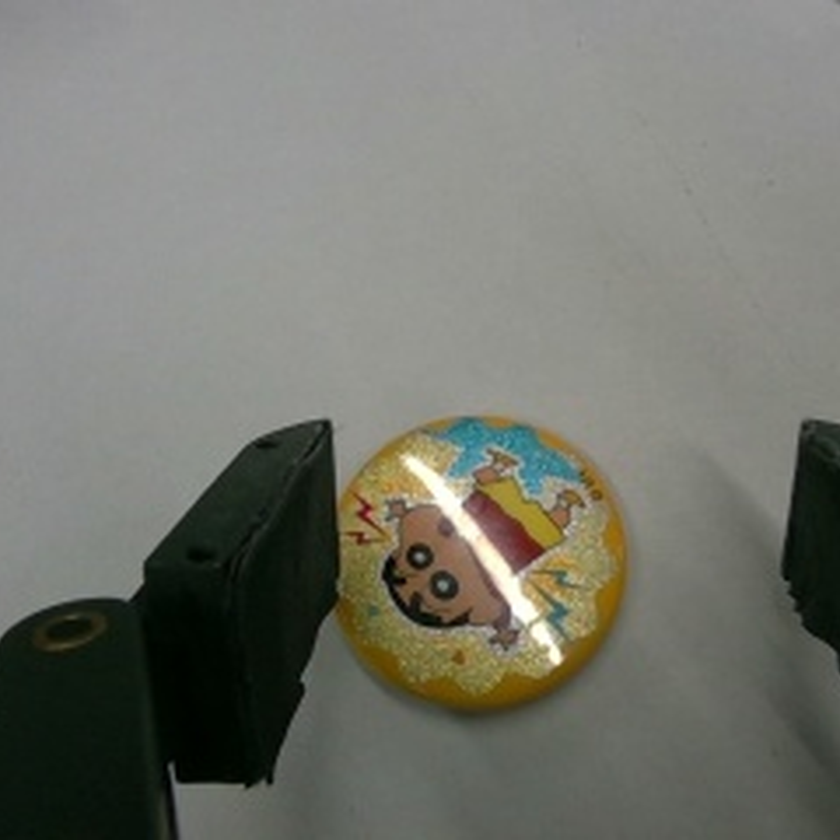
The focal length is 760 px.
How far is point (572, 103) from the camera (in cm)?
15.7
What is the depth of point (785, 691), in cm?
10.6
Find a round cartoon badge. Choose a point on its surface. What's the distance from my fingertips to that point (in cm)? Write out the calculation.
Where the fingertips would meet: at (556, 463), depth ≈ 11.2 cm
Round cartoon badge: at (477, 516), depth ≈ 11.4 cm
Forward = object depth − fingertip depth = 11.4 − 11.2 = 0.2 cm
Right of the fingertips ≈ -1.2 cm
Down from the fingertips ≈ 0.8 cm
Straight-line distance = √(forward² + right² + down²) = √(0.2² + (-1.2)² + 0.8²) = 1.5 cm
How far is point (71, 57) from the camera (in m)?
0.172
